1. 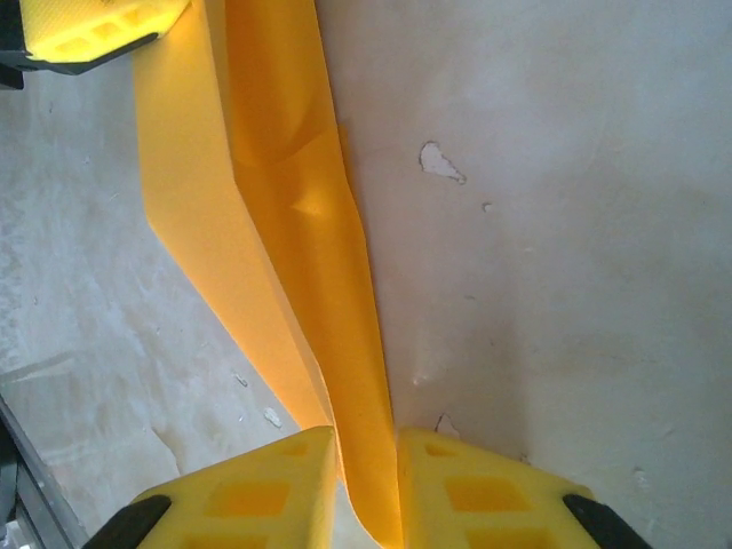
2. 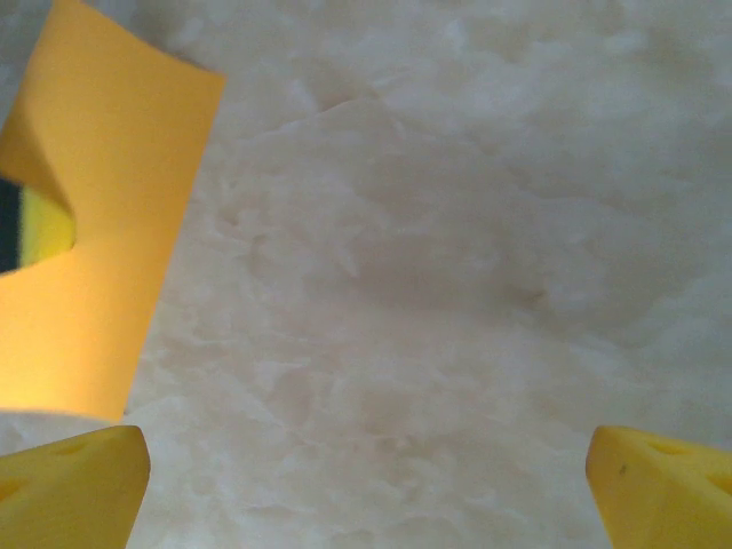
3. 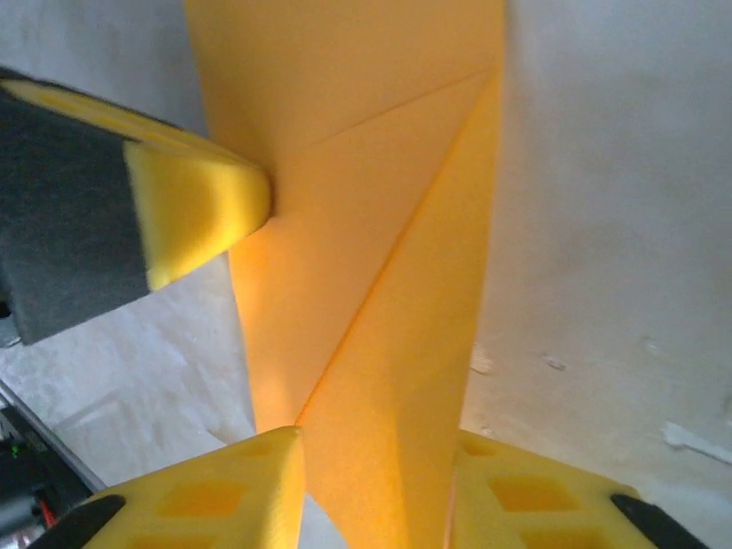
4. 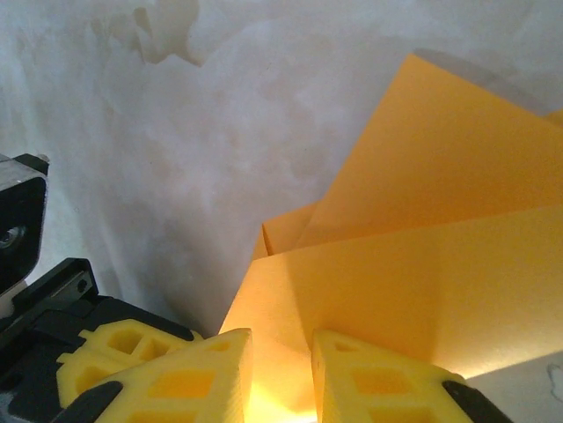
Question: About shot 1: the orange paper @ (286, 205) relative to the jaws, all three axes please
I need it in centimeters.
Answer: left: 2.0 cm, then up: 4.0 cm, then forward: 4.0 cm

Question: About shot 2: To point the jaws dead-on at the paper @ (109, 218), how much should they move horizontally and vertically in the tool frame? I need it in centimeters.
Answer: left: 12.9 cm, then up: 0.2 cm

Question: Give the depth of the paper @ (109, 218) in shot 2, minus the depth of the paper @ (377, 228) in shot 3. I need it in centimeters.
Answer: 11.7 cm

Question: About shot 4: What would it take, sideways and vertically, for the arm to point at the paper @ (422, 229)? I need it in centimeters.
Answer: right: 3.0 cm, then up: 3.7 cm

